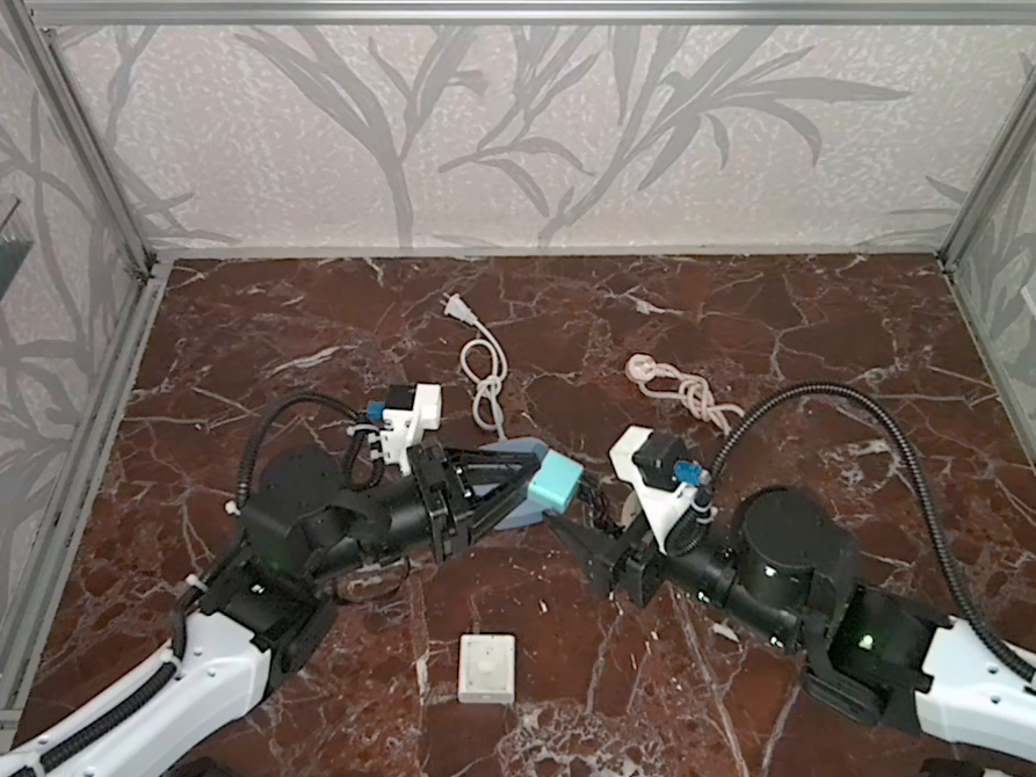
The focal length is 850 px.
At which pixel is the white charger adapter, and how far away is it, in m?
(487, 675), 0.835 m
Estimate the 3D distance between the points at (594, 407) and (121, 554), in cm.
57.3
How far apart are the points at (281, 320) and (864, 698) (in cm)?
86.0
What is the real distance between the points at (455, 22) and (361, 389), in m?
0.465
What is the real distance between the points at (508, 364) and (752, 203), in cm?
43.4
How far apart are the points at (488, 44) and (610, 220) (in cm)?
33.2
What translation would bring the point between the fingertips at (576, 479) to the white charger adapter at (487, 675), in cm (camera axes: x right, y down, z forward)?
-7.7, 21.3, 12.1
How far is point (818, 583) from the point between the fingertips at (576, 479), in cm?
22.3
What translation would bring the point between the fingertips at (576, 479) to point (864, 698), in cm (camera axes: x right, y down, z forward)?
17.4, 11.3, -16.2
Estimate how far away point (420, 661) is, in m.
0.871
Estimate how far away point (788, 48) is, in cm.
104.1
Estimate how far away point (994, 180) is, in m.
1.153
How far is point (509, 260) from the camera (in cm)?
124.9
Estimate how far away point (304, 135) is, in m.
1.123
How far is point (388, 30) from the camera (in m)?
1.017
